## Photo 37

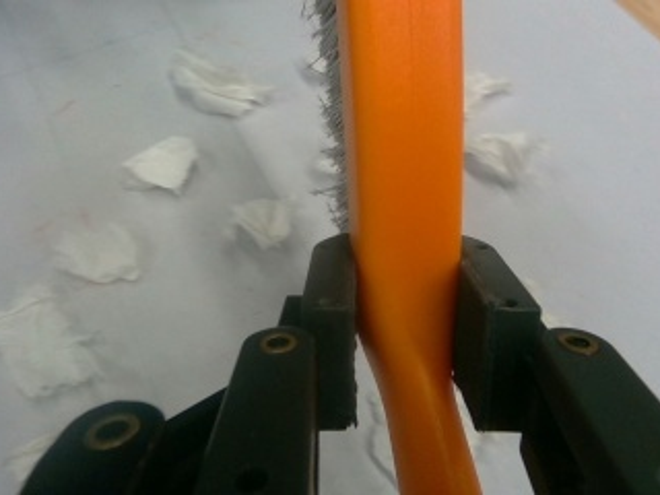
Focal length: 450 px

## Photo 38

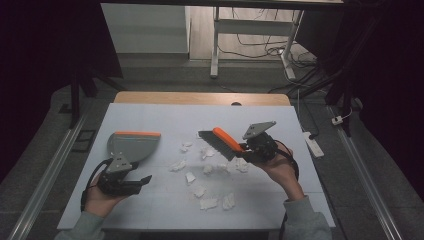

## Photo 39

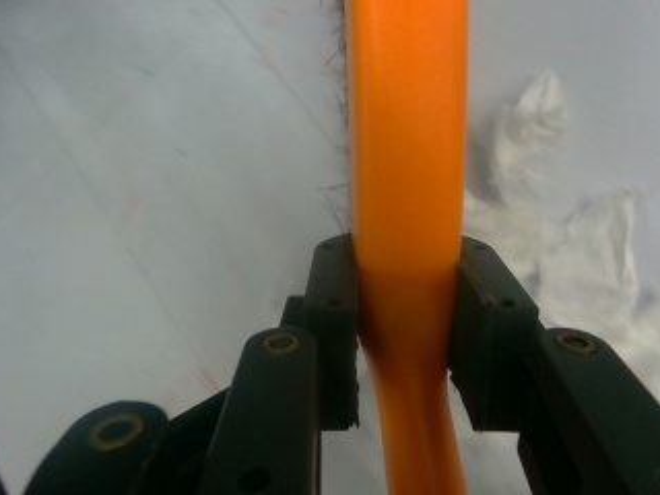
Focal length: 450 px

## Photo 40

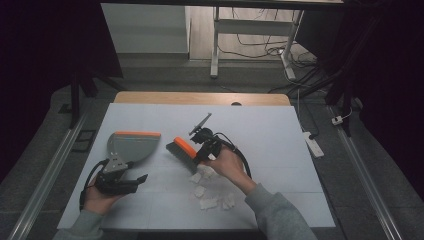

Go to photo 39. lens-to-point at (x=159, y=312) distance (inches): 7.2
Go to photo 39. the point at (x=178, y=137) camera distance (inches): 7.3
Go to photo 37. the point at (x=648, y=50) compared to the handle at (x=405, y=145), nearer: handle at (x=405, y=145)
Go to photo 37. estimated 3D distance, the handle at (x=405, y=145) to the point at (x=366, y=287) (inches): 1.2
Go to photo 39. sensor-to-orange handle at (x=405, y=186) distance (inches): 3.3
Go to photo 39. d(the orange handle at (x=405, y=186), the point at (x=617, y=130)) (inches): 3.9
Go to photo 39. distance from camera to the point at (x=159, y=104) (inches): 7.5
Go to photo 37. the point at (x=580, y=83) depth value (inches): 11.3
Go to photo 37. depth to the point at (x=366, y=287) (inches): 3.6
